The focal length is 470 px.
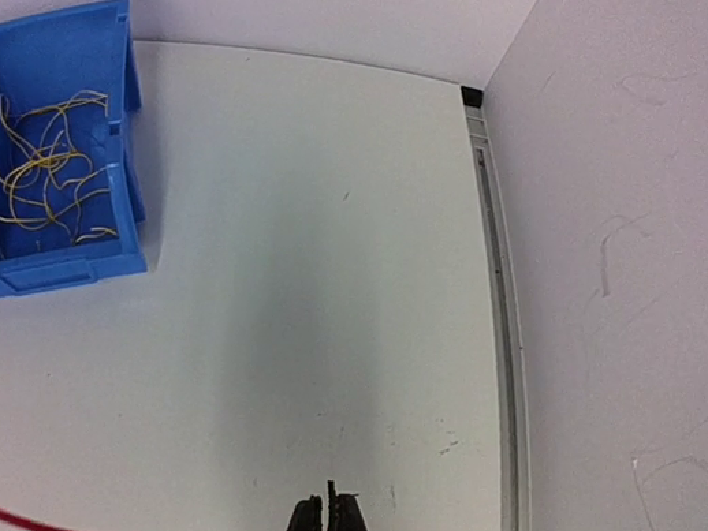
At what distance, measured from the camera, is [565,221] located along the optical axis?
380 mm

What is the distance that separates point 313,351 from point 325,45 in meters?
0.355

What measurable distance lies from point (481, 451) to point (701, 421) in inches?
7.14

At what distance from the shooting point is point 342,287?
389 mm

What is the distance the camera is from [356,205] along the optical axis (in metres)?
0.428

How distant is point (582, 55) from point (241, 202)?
0.335 meters

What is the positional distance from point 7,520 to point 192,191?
316 mm

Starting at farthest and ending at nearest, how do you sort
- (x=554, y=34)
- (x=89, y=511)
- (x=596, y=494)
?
(x=554, y=34), (x=596, y=494), (x=89, y=511)

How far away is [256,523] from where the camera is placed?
291mm

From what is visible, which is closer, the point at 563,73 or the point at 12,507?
the point at 12,507

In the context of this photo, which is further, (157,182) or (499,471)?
(157,182)

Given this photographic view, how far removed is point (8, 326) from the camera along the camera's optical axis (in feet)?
0.996

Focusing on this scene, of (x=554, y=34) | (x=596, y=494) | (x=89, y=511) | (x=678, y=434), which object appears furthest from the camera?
(x=554, y=34)

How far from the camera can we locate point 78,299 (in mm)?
329

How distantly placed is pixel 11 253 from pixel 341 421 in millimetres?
310

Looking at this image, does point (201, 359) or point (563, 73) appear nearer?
point (201, 359)

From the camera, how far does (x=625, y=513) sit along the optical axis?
25.2cm

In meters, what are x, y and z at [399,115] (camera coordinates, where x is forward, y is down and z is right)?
(0.495, -0.164, 0.051)

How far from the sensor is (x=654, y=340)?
0.265m

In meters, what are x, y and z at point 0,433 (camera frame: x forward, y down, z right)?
(0.268, 0.126, -0.265)

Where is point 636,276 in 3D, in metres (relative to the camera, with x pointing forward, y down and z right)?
(0.290, 0.006, 0.198)

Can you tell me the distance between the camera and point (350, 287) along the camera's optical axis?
1.280ft

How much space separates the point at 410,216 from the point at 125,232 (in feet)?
0.835
